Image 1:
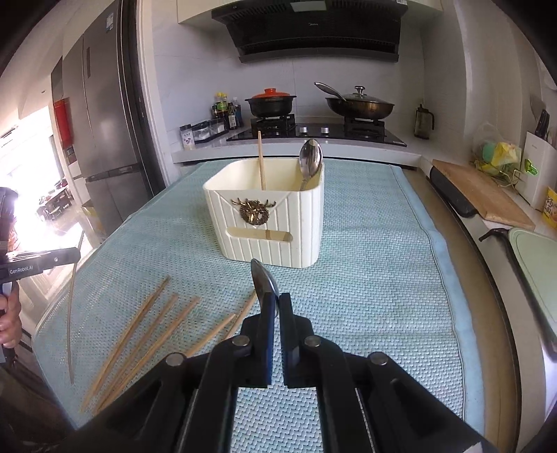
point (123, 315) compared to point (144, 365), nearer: point (144, 365)
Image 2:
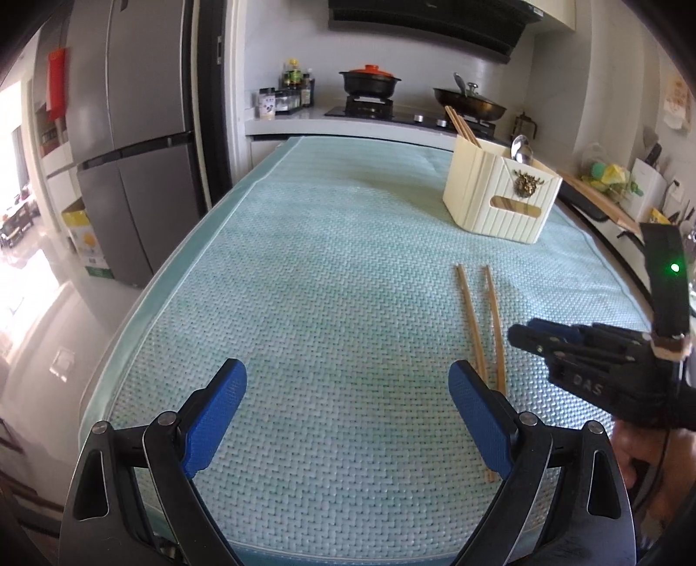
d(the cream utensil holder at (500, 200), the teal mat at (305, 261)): 28.2 centimeters
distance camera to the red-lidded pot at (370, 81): 78.6 centimeters
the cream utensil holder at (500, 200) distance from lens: 32.0 centimeters
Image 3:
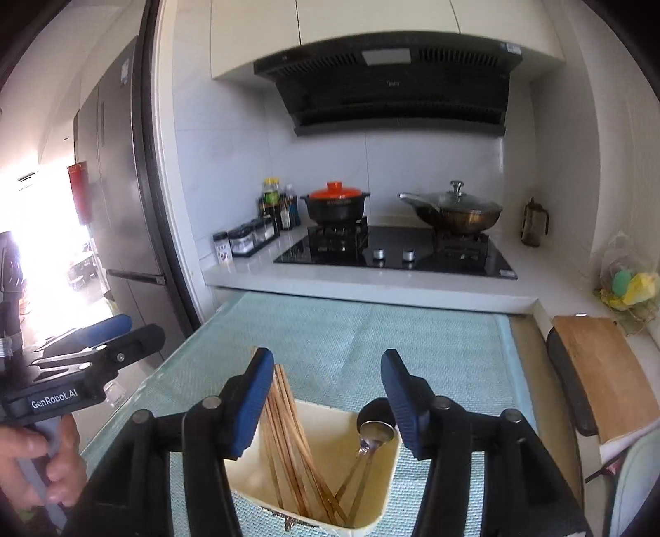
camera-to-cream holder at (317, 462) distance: 24.4 centimeters
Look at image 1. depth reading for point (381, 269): 29.7 centimeters
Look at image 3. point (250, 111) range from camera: 91.7 centimeters
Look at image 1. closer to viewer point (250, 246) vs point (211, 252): point (250, 246)
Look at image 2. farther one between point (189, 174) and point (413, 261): point (189, 174)
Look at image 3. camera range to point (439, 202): 66.4 centimeters
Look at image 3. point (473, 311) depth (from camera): 55.4 centimeters
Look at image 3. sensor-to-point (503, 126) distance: 64.6 centimeters
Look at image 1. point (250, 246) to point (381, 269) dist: 20.2 centimeters
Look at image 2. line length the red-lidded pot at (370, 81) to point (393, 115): 18.0 centimeters
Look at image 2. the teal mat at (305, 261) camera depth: 28.4 centimeters
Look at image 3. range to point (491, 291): 53.2 centimeters
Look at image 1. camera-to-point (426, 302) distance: 23.3 centimeters
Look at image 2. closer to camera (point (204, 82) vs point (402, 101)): point (204, 82)
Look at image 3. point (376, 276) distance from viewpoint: 66.3 centimeters
